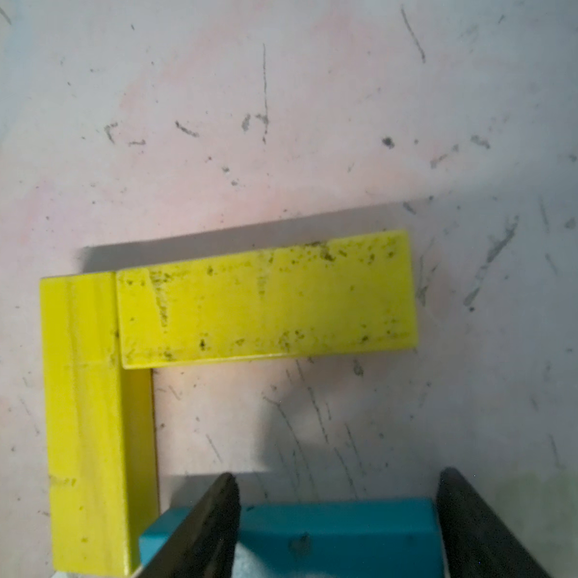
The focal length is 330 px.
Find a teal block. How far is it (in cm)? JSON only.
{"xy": [338, 541], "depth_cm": 9.0}
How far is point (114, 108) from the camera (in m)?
0.121
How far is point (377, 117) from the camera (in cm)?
10.3
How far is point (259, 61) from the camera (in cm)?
11.1
